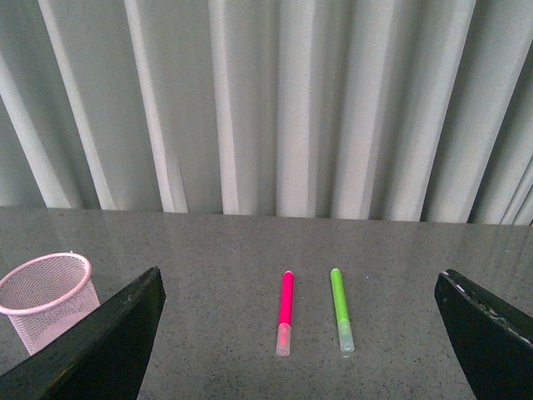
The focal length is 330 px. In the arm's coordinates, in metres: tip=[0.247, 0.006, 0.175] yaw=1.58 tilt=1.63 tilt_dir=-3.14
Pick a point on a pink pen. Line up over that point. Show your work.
Pink pen: pixel (286, 310)
Spot straight below the gripper: below the picture
Error right in the picture ≈ 0.011 m
Error up in the picture ≈ 0.240 m
Picture right, in the arm's axes = (cos(yaw), sin(yaw)) = (cos(1.58), sin(1.58)) = (-0.009, 1.000)
Picture up, in the arm's axes = (-sin(yaw), cos(yaw)) = (-1.000, -0.009)
Move = error right × picture right + error up × picture up = 0.011 × (-0.009, 1.000) + 0.240 × (-1.000, -0.009) = (-0.240, 0.009) m
Goal = tip + move = (0.247, 0.006) + (-0.240, 0.009) = (0.007, 0.015) m
Distance to move = √((-0.240)² + 0.009²) = 0.240 m
Lined up before the move (within 0.02 m)? 0.240 ≥ 0.02, so no
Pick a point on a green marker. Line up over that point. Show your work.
Green marker: pixel (341, 318)
Spot straight below the gripper: below the picture
Error right in the picture ≈ 0.080 m
Error up in the picture ≈ 0.228 m
Picture right, in the arm's axes = (cos(yaw), sin(yaw)) = (cos(1.58), sin(1.58)) = (-0.009, 1.000)
Picture up, in the arm's axes = (-sin(yaw), cos(yaw)) = (-1.000, -0.009)
Move = error right × picture right + error up × picture up = 0.080 × (-0.009, 1.000) + 0.228 × (-1.000, -0.009) = (-0.229, 0.078) m
Goal = tip + move = (0.247, 0.006) + (-0.229, 0.078) = (0.018, 0.084) m
Distance to move = √((-0.229)² + 0.078²) = 0.242 m
Lined up before the move (within 0.02 m)? 0.242 ≥ 0.02, so no
